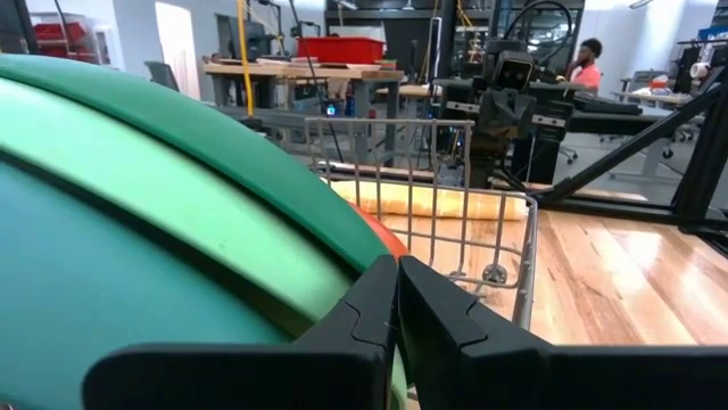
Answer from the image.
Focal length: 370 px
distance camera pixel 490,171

721 millimeters

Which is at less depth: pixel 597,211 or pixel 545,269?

pixel 545,269

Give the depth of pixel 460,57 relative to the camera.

1285 millimeters

